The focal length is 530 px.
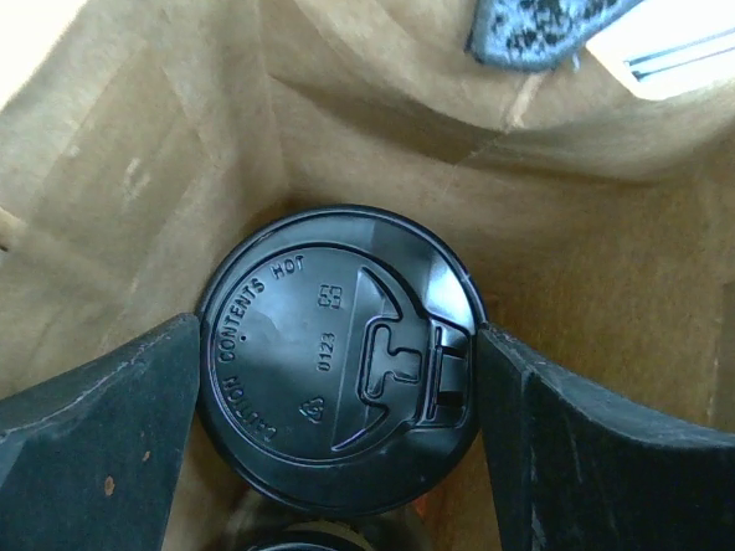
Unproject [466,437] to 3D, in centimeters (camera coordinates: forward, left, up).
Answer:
(14.2, -2.6, -4.3)

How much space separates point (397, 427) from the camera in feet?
0.471

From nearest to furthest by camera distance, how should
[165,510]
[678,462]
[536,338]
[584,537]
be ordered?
[678,462]
[584,537]
[165,510]
[536,338]

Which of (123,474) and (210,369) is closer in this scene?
(123,474)

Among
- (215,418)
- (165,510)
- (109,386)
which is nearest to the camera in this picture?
(109,386)

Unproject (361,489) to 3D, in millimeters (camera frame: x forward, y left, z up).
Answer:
(141, 1, -56)

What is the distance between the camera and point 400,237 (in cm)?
14.8

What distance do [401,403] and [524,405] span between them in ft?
0.164

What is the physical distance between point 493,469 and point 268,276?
7.6 centimetres

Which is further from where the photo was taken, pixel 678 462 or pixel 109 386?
pixel 109 386

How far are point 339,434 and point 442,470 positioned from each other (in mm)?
29

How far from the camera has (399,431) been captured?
0.471ft

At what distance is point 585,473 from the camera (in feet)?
0.241

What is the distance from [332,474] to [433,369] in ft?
0.128

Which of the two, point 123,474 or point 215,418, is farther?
point 215,418

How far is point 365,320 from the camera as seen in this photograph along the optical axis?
0.483 feet

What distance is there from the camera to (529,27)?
0.265ft

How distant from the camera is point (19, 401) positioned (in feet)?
0.287

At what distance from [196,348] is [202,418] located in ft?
0.063

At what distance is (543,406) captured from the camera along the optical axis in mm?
92

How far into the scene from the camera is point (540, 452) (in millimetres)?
91

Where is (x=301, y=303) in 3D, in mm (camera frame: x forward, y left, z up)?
(148, 18, -8)
